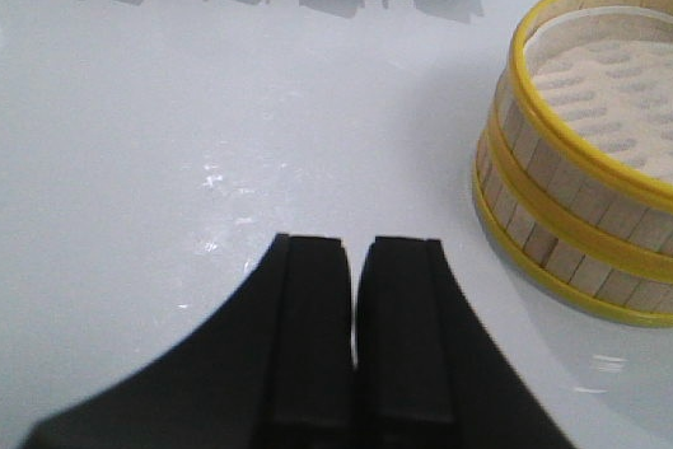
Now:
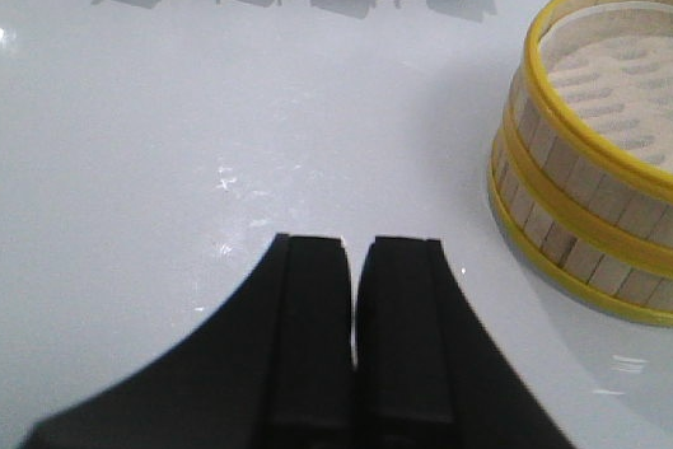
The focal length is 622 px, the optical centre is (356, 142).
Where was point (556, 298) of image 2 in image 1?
[538, 298]
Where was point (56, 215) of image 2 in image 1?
[40, 211]
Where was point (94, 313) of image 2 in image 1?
[78, 310]
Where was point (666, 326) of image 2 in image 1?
[644, 326]
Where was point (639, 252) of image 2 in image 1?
[619, 253]
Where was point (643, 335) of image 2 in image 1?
[622, 334]
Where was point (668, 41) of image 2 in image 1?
[651, 45]
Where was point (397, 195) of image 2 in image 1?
[383, 194]
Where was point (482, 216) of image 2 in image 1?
[467, 217]
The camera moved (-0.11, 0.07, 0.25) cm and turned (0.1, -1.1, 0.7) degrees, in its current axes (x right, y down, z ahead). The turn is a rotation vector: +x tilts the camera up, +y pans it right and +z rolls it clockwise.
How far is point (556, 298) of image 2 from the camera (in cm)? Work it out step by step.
In image 1: (538, 298)
Lens distortion: small
With the camera's turn undone = (538, 298) rotated by (-0.1, 1.1, -0.7) degrees = (553, 298)
Parallax in x = 553 - 556 = -3 px, too small to triangulate
Depth by eye ≈ 42.2 cm
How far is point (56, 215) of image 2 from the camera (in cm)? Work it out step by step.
In image 1: (40, 211)
Lens distortion: small
With the camera's turn undone = (40, 211) rotated by (-0.1, 1.1, -0.7) degrees = (56, 215)
Parallax in x = 56 - 56 = 0 px, too small to triangulate
Depth by eye ≈ 45.2 cm
